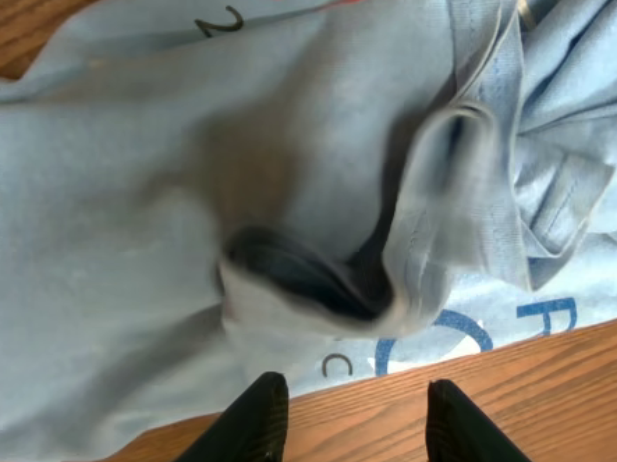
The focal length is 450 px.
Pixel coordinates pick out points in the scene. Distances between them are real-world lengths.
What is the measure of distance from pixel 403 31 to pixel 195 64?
0.070 meters

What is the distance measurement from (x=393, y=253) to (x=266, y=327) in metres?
0.062

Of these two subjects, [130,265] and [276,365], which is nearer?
[130,265]

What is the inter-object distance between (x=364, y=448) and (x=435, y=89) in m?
0.204

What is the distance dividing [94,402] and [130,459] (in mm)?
63

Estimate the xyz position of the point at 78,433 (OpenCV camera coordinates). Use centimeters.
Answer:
(-10.3, 9.2, 21.5)

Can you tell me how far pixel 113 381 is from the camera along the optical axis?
0.673 ft

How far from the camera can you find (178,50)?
156 mm

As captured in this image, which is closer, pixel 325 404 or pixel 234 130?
pixel 234 130

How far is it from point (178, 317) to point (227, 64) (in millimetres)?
101

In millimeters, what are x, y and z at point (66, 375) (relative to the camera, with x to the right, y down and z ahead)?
(-101, 61, 201)

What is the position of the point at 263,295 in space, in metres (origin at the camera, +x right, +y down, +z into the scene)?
(-0.016, 0.024, 0.172)

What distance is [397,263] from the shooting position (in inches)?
6.24

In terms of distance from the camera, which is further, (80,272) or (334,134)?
(80,272)

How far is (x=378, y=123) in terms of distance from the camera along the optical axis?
15.7 centimetres

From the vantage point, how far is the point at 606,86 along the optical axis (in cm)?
14.7

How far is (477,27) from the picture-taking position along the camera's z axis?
14.5 centimetres

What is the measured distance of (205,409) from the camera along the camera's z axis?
0.218 meters

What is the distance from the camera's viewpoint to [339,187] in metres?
0.165

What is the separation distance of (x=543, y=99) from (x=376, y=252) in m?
0.081

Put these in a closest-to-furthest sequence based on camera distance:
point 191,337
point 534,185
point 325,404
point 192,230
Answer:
point 534,185 → point 192,230 → point 191,337 → point 325,404

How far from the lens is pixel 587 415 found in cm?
25.3

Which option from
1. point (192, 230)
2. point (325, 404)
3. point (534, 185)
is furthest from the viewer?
point (325, 404)
